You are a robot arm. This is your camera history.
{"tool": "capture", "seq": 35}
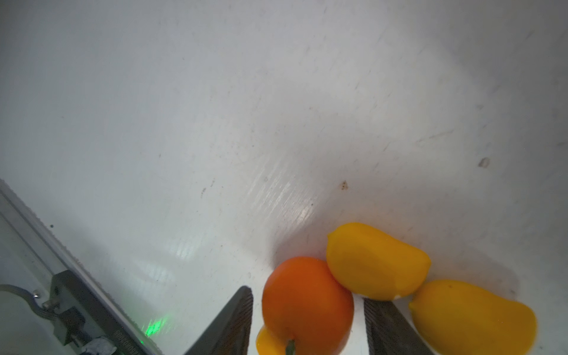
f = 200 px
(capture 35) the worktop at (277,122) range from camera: 94 mm
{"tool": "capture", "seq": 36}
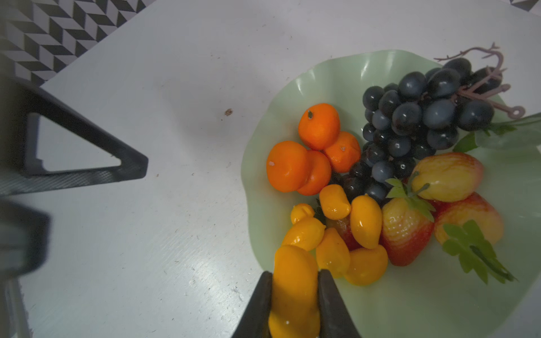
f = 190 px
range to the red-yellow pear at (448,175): 121 mm
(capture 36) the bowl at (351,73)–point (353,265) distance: 162 mm
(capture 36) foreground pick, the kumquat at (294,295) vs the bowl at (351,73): the kumquat
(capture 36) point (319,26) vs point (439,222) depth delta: 150 mm
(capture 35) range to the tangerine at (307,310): 83 mm
